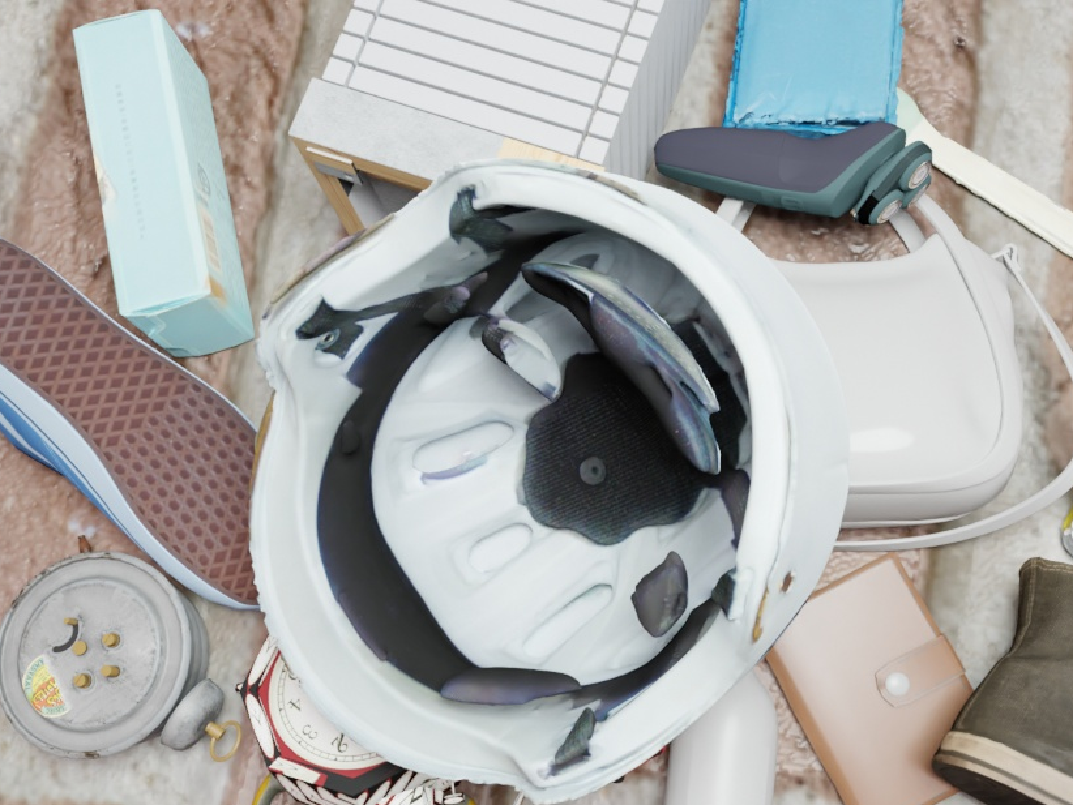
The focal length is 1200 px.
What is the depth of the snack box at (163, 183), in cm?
65.8
